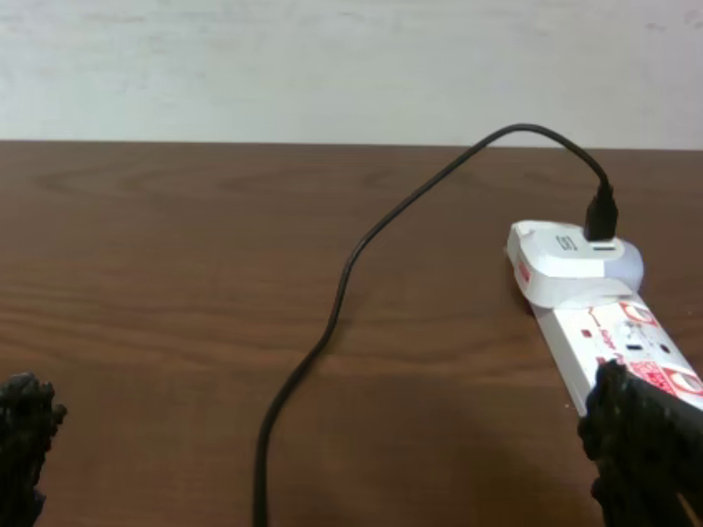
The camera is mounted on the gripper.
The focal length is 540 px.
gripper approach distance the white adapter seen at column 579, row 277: 21cm.
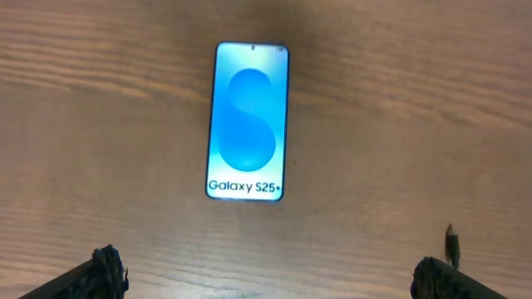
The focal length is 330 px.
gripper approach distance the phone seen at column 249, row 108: 24cm.
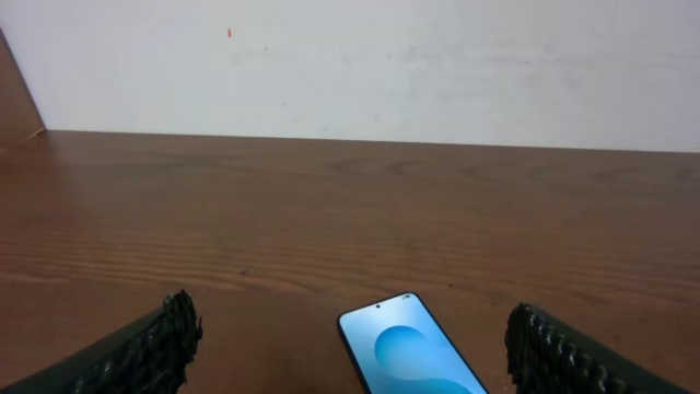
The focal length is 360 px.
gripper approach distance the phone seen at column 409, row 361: 11cm.
